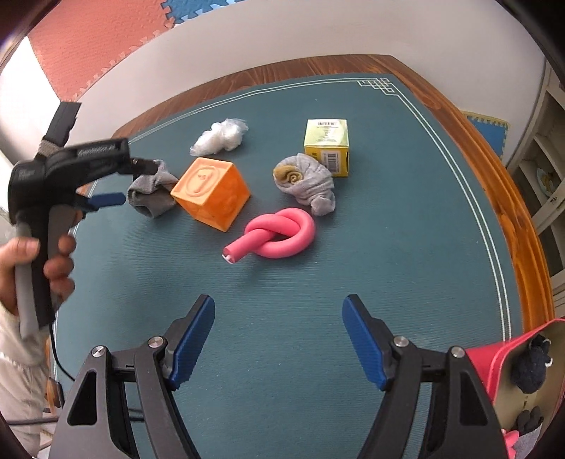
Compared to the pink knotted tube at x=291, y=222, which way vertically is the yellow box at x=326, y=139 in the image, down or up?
Up
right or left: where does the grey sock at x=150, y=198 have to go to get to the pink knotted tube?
Right
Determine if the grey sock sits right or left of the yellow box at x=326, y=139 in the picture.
Left
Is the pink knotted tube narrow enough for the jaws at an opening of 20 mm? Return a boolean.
False
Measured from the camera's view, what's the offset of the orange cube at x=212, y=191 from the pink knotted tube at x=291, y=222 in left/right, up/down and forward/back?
Left by 72 mm, up by 29 mm, back by 3 mm
